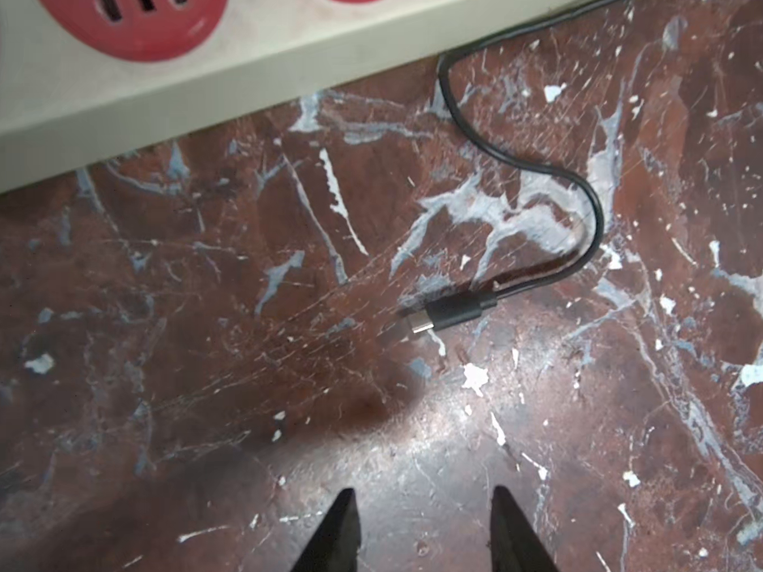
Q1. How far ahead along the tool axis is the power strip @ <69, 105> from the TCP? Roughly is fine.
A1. 2 cm along the approach axis.

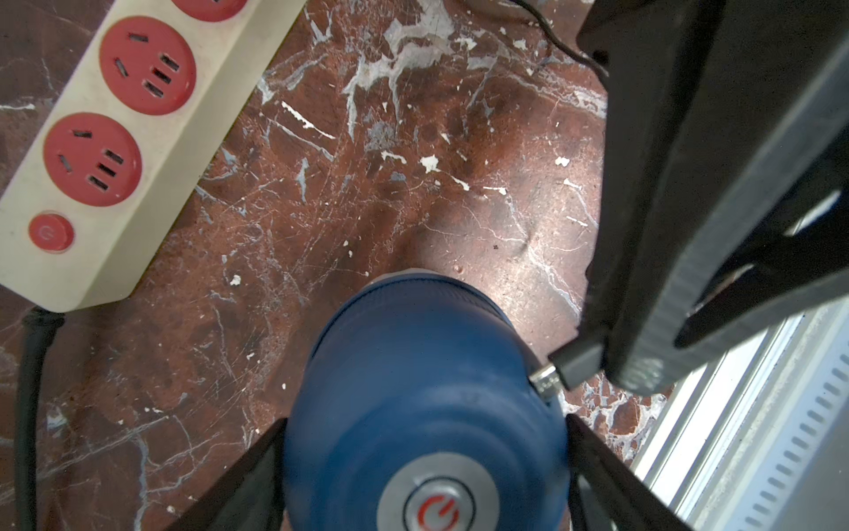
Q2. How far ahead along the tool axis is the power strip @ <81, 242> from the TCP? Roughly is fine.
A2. 6 cm along the approach axis.

